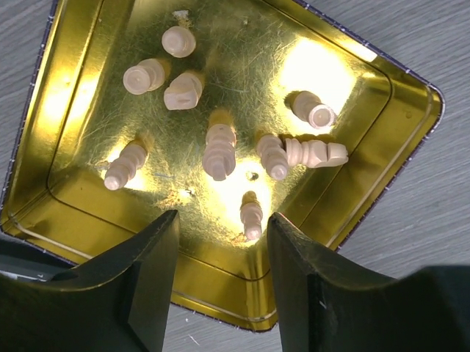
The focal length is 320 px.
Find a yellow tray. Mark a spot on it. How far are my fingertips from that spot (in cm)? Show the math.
Where the fingertips would meet: pixel (221, 218), depth ≈ 14.9 cm
Yellow tray: pixel (275, 50), depth ≈ 17.8 cm
Forward = object depth - fingertip depth = 17.8 - 14.9 = 2.9 cm
Right of the fingertips ≈ 3.0 cm
Down from the fingertips ≈ -9.1 cm
Straight-line distance = √(forward² + right² + down²) = √(2.9² + 3.0² + (-9.1)²) = 10.0 cm
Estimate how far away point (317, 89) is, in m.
0.187
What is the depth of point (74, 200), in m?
0.216
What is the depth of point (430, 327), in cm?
3.5
